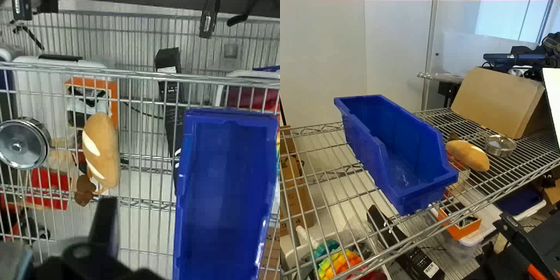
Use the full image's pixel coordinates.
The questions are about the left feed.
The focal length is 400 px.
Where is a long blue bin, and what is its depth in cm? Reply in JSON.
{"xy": [228, 200], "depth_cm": 71.1}
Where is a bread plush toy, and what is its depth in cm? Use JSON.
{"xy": [102, 149], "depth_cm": 65.2}
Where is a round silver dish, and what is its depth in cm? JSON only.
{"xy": [21, 142], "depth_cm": 70.9}
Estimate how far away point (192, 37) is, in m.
1.228
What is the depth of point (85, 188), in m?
0.740
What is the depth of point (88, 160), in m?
0.677
